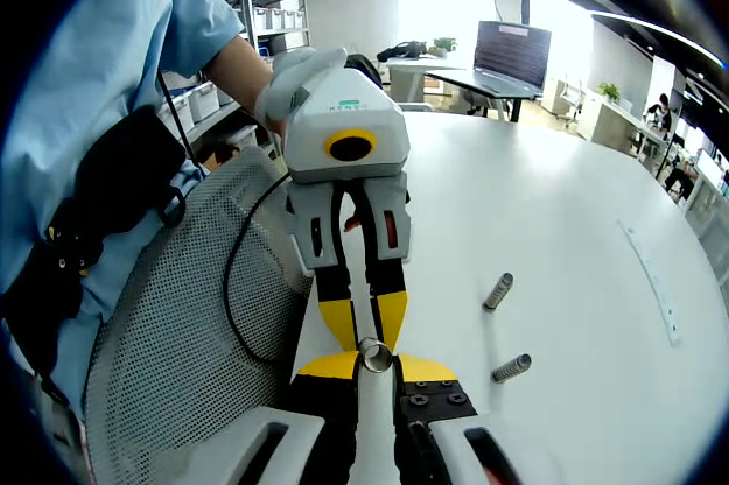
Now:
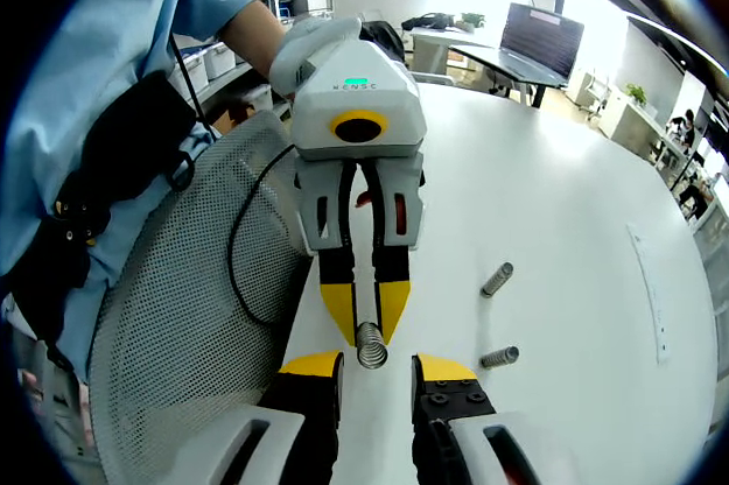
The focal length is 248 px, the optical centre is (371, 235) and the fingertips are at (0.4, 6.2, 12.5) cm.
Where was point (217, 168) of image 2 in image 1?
[208, 204]
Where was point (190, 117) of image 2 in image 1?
[180, 152]
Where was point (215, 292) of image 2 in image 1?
[212, 329]
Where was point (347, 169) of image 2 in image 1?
[336, 192]
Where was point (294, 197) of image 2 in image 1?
[286, 227]
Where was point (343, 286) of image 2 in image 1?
[341, 302]
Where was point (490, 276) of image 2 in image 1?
[490, 290]
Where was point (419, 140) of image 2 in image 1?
[403, 158]
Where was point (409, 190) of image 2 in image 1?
[397, 206]
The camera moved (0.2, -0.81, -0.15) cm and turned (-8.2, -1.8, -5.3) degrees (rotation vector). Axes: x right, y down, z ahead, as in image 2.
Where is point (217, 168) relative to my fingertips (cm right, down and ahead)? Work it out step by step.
Match in image 1: (208, 204)
Lens distortion: too large to triangulate
Depth by eye ≈ 21.5 cm
Right of the camera ≈ -16.1 cm
Down from the camera ≈ -7.0 cm
From the fingertips = (right, down, depth) - fingertips = (-16.1, -7.0, 21.5) - (0.4, 6.2, 12.5) = (-16.5, -13.2, 9.0) cm
Is that point where the fingertips would close? no
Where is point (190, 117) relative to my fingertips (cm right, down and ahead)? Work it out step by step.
Match in image 1: (180, 152)
Lens distortion: too large to triangulate
Depth by eye ≈ 17.5 cm
Right of the camera ≈ -17.9 cm
Down from the camera ≈ -11.8 cm
From the fingertips = (right, down, depth) - fingertips = (-17.9, -11.8, 17.5) - (0.4, 6.2, 12.5) = (-18.3, -18.0, 5.0) cm
Is that point where the fingertips would close? no
